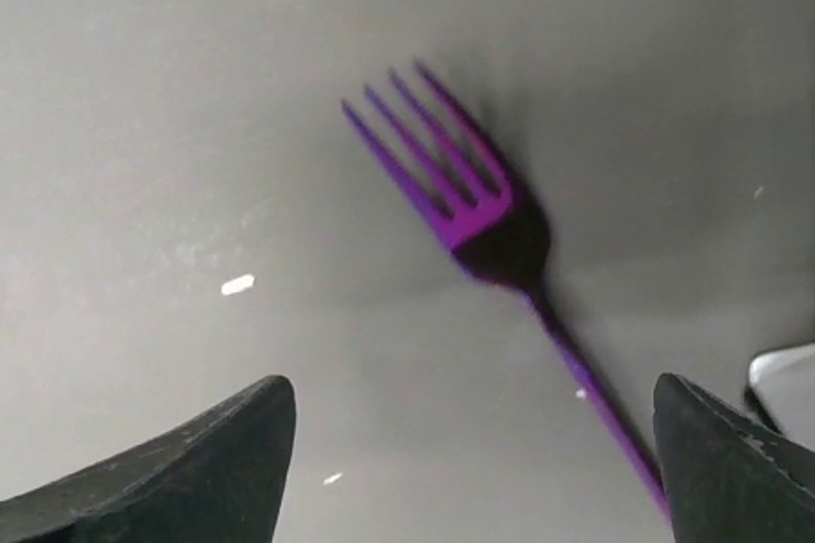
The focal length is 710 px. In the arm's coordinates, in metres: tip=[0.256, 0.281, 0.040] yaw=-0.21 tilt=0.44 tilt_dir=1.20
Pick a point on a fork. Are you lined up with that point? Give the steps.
Fork: pixel (480, 209)
Going straight down, the gripper lands at: (464, 328)
Gap right in the picture ≈ 0.002 m
Gap up in the picture ≈ 0.032 m
Picture right, in the arm's axes = (cos(yaw), sin(yaw)) = (cos(-0.21), sin(-0.21)) = (0.978, -0.208)
Picture up, in the arm's axes = (-sin(yaw), cos(yaw)) = (0.208, 0.978)
Move = gap right · picture right + gap up · picture up = 0.002 · (0.978, -0.208) + 0.032 · (0.208, 0.978) = (0.009, 0.031) m
Target = tip + move = (0.256, 0.281) + (0.009, 0.031) = (0.265, 0.312) m
Distance to move = √(0.009² + 0.031²) = 0.032 m
Lined up (within 0.02 m)? 0.032 ≥ 0.02, so no
